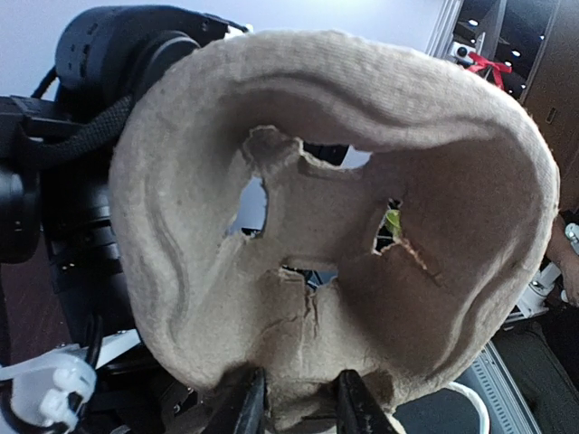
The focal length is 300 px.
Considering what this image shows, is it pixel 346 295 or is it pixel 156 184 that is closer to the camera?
pixel 156 184

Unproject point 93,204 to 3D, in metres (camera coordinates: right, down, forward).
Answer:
(-0.095, -0.010, 0.120)

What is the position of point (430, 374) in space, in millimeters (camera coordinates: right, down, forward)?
(41, 47, 81)

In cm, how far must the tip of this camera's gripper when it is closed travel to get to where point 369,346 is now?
2.7

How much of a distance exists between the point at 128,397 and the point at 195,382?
6.8 cm

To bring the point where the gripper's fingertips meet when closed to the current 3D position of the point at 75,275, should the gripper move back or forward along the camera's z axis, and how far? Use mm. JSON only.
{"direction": "forward", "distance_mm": 20}

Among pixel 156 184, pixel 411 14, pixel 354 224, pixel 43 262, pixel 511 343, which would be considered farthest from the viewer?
pixel 511 343

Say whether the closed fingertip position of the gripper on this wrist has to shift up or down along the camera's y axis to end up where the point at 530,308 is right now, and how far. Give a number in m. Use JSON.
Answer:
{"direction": "down", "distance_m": 0.206}

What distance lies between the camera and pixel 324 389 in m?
0.08

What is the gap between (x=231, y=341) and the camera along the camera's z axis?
8.6 centimetres

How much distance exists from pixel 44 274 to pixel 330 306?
666mm

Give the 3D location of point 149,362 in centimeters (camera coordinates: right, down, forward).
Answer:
(-6.7, 6.2, 11.8)

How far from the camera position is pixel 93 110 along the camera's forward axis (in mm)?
103

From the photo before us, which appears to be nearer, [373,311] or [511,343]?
[373,311]

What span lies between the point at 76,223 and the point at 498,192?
6.18 inches

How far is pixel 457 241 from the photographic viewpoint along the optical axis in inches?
3.02

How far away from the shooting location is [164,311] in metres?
0.06

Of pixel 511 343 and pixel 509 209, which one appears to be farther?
pixel 511 343

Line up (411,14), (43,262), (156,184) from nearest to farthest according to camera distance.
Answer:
1. (156,184)
2. (43,262)
3. (411,14)

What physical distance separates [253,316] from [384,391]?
50 mm

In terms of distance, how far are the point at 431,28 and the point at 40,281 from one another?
1.06m

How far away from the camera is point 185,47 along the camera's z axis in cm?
10.2

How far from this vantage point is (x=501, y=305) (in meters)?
0.07

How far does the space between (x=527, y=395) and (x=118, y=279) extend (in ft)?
2.80

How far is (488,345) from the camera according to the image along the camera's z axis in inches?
24.95

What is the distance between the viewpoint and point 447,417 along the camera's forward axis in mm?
459

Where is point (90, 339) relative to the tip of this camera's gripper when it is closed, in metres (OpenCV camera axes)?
(-0.094, -0.002, 0.015)
